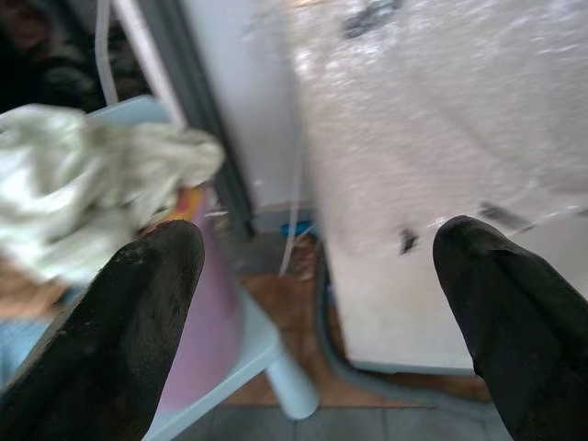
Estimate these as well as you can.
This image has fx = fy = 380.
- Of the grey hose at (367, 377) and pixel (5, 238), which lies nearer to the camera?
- pixel (5, 238)
